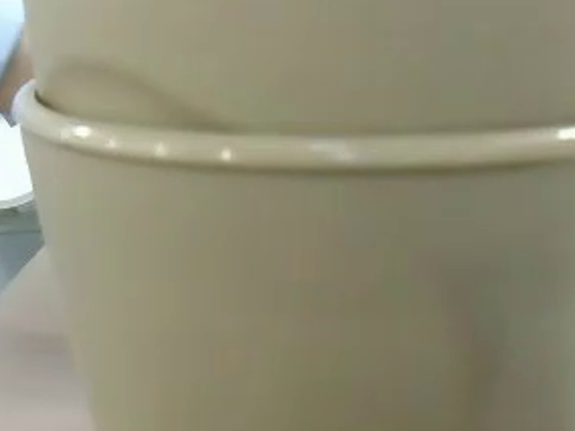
Now determine: the spot at pixel (409, 320) or the spot at pixel (15, 219), which is farther from the camera?
Answer: The spot at pixel (15, 219)
Is it more than 2 inches from the camera to the spot at pixel (110, 401)?
Answer: Yes
